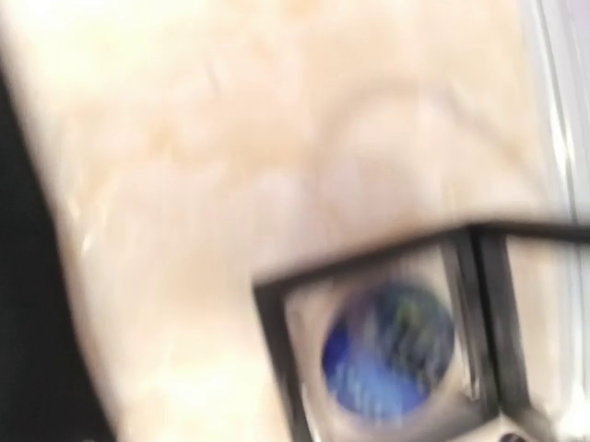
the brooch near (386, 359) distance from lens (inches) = 5.2
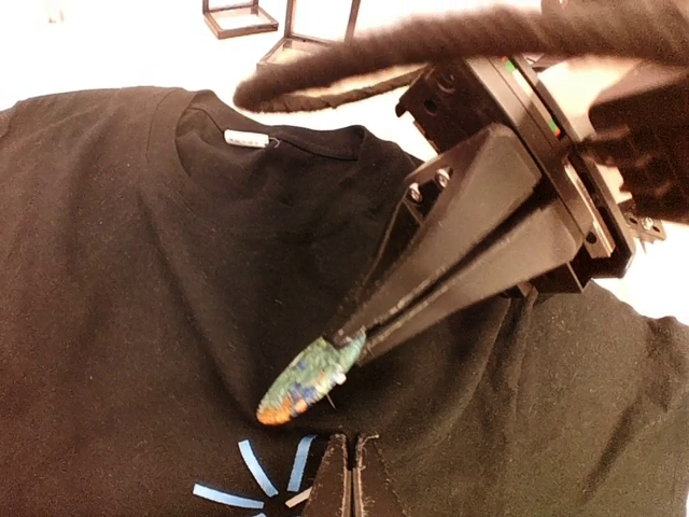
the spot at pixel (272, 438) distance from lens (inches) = 5.8
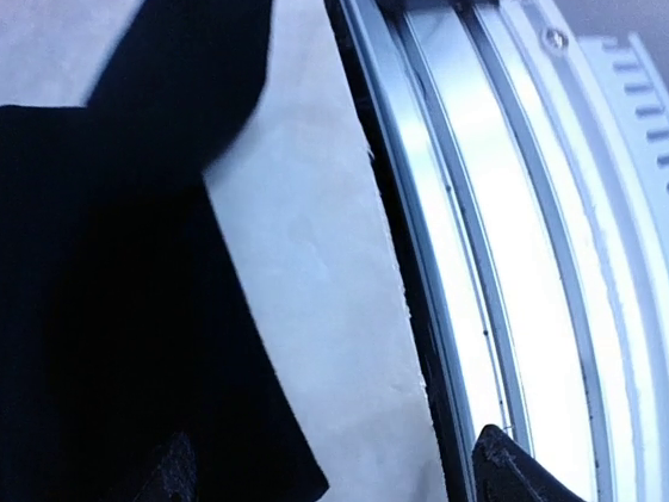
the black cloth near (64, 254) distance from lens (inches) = 5.1
